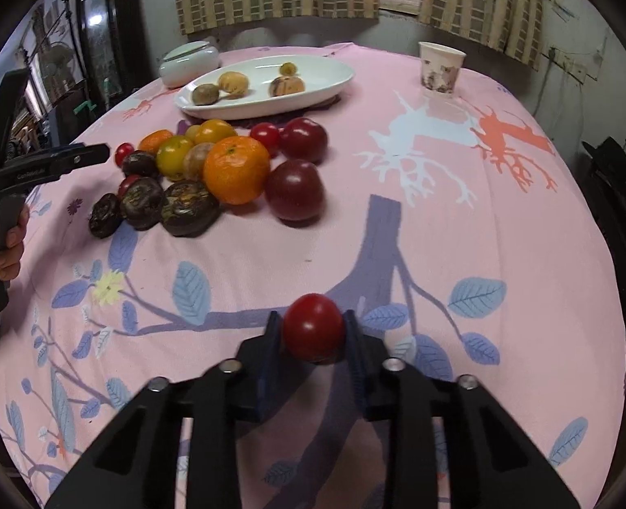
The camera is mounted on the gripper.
From the viewpoint, the spot at pixel (168, 240) is farther than the red cherry tomato near (314, 326) by approximately 6 cm.
Seen from the camera, the spot at pixel (165, 241) lies at a depth of 16 cm.
Going straight from the red cherry tomato near (314, 326) to the spot at pixel (441, 117) covers 29 cm.
The spot at pixel (313, 356) is at a depth of 10 cm.
The 3D distance between the spot at pixel (313, 356) and the spot at pixel (168, 240) comes to 13 cm.
